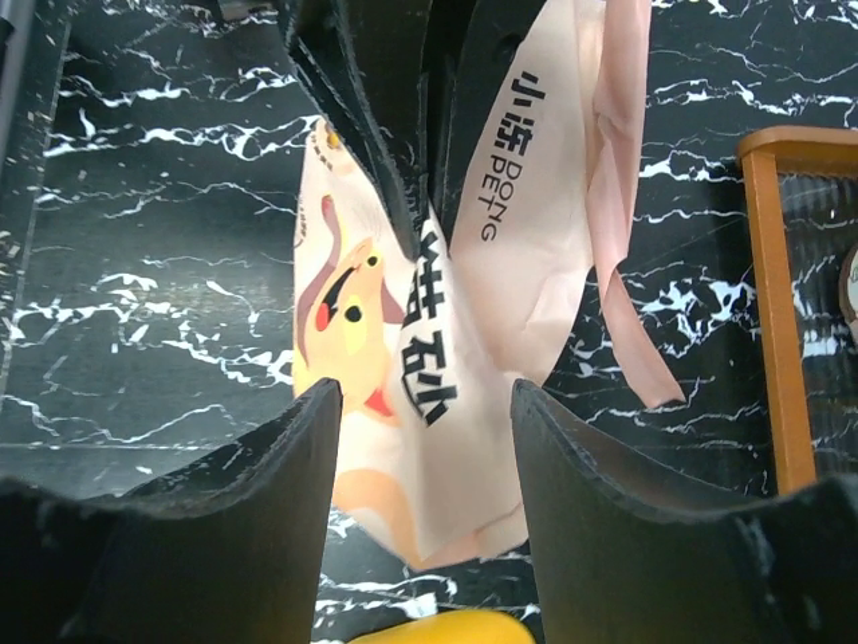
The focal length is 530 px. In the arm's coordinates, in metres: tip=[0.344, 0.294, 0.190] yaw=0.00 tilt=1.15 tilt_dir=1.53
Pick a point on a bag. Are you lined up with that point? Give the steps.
Bag: at (426, 341)
Going straight down, the gripper lands at: (425, 400)
Offset right in the image ~ 0.000 m
Offset up in the image ~ 0.018 m
Image right, in the arm's axes = (cos(yaw), sin(yaw)) = (cos(0.00), sin(0.00)) = (1.000, 0.000)
Image up, in the arm's axes = (-sin(yaw), cos(yaw)) = (0.000, 1.000)
Move = offset right * image right + offset up * image up = 0.000 * (1.000, 0.000) + 0.018 * (0.000, 1.000) = (0.000, 0.018) m
Target = tip + move = (0.344, 0.294) + (0.000, 0.018) = (0.344, 0.312) m
Length of the move = sqrt(0.000**2 + 0.018**2) = 0.018 m
Lined up (within 0.02 m)? 0.018 < 0.02, so yes
